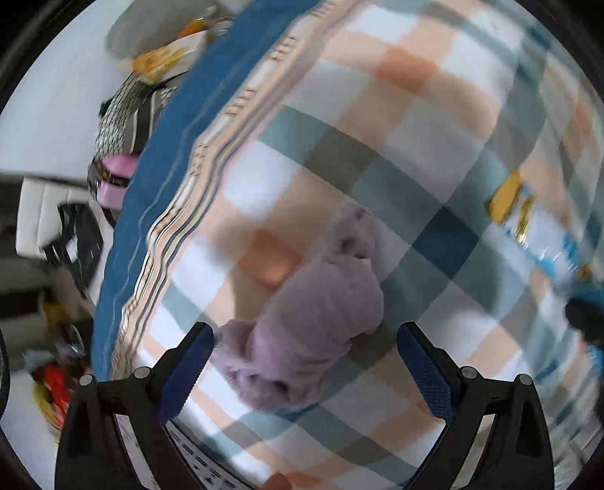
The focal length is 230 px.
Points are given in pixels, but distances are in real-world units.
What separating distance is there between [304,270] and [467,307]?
3.49 inches

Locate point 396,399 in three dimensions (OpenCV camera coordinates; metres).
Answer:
(0.055, 0.086, 0.113)

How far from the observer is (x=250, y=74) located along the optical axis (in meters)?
0.12

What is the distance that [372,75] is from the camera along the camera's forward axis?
9.6 centimetres

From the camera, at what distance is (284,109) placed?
11.8cm

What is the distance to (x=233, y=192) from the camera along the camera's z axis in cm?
13.2

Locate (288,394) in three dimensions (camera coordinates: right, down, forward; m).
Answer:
(-0.008, 0.070, 0.103)

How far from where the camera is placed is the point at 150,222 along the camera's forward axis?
158mm

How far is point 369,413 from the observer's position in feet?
0.39

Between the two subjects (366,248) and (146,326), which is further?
(146,326)

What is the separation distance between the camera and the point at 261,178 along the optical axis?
126 mm

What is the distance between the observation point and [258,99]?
122mm

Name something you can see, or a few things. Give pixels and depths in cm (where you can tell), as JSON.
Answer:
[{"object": "floor", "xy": [22, 440]}, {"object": "pink box", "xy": [113, 181], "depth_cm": 60.3}, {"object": "checked bedspread", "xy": [396, 113], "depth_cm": 9.7}]

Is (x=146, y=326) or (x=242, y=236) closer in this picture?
(x=242, y=236)

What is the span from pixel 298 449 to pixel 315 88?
24.8cm

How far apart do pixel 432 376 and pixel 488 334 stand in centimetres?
6.2

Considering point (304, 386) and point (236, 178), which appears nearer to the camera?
point (304, 386)

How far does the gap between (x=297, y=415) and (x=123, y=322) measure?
20.0cm
